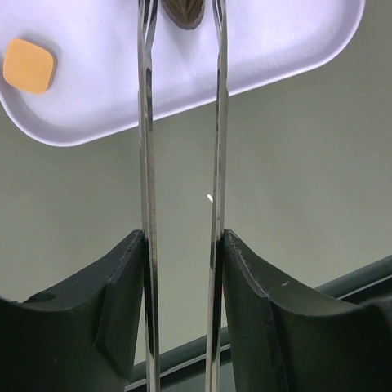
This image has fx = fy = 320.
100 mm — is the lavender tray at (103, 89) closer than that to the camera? no
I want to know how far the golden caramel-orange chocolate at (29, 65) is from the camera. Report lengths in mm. About 182 mm.
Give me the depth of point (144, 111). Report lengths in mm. 206 mm or so.
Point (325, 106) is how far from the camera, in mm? Point (325, 106) sits about 219 mm away.
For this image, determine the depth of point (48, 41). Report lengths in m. Estimated at 0.185 m.
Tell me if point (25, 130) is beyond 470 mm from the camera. no
